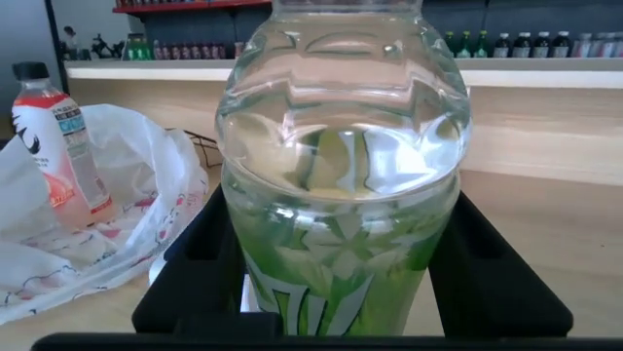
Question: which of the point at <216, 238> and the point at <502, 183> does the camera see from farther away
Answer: point at <502, 183>

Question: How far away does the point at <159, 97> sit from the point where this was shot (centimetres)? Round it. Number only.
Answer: 68

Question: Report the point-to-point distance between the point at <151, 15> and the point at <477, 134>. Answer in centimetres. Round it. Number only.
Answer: 193

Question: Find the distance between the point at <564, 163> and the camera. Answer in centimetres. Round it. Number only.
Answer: 45

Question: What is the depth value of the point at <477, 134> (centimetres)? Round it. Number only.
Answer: 48

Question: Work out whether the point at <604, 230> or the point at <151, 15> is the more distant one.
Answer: point at <151, 15>

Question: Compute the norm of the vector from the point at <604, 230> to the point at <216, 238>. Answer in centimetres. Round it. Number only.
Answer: 46

